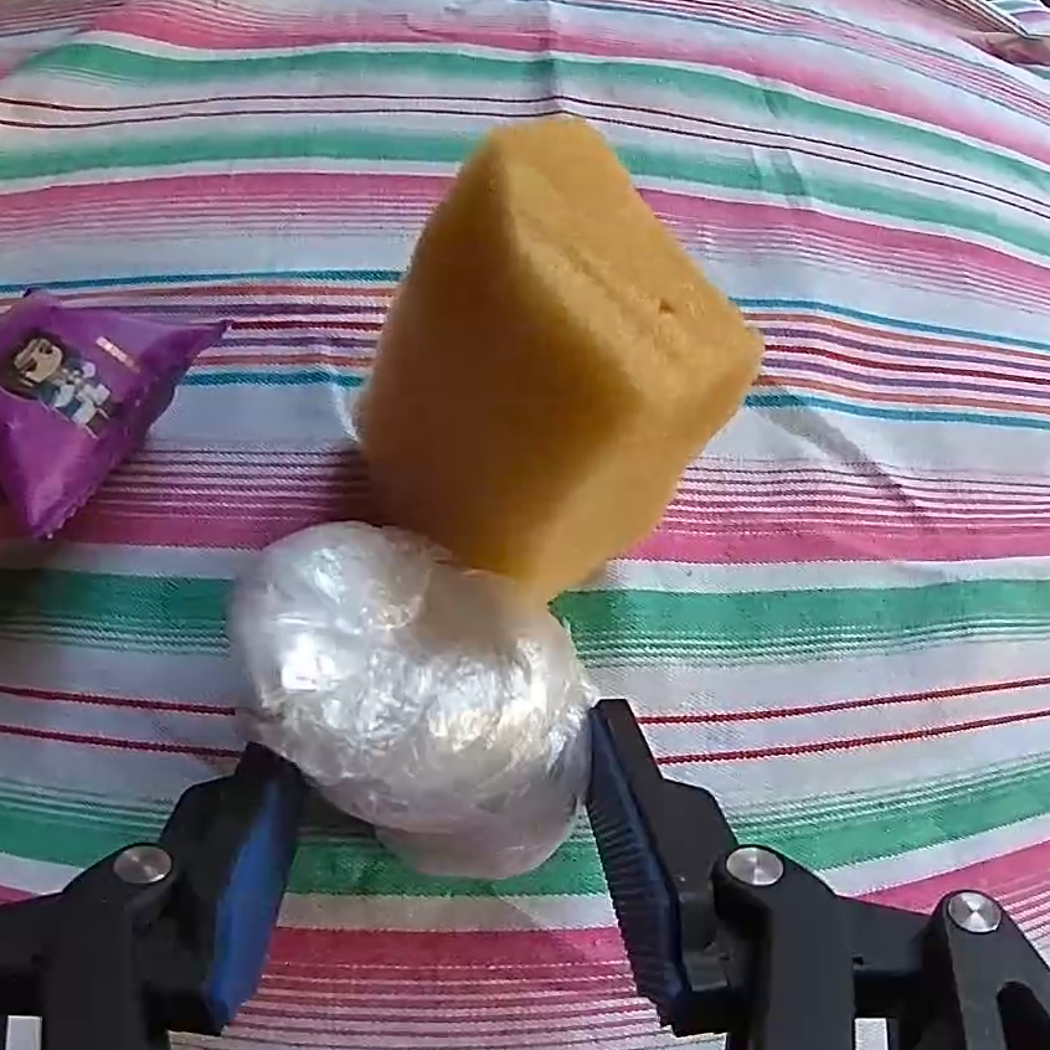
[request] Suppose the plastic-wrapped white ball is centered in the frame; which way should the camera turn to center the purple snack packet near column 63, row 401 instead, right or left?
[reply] left
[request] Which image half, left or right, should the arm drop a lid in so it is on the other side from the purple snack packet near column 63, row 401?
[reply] right
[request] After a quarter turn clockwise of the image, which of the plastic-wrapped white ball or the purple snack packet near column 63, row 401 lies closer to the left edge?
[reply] the plastic-wrapped white ball
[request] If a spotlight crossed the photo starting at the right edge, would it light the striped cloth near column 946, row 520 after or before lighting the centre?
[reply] before
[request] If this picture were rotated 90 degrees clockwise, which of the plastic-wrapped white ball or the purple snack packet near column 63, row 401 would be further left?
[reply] the plastic-wrapped white ball
